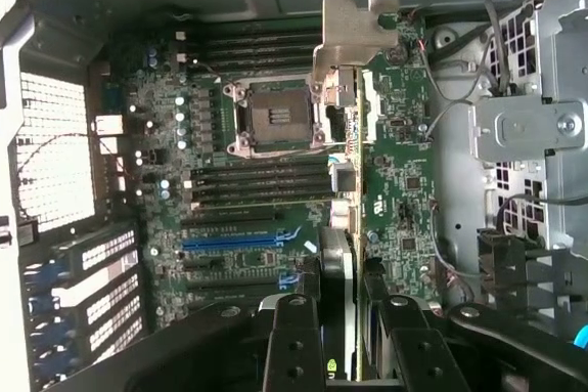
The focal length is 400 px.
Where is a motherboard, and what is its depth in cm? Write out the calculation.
Location: (251, 159)
Endpoints: (123, 181), (431, 151)
Size in pixels = √((431 - 123)² + (181 - 151)²) = 309 px
True size ≈ 29.1 cm
Depth = focal length · true size / size in pixels = 400 · 29.1 / 309 = 37.7 cm
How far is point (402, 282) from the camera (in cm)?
38.7
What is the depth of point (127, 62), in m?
0.381
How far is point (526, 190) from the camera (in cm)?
33.9
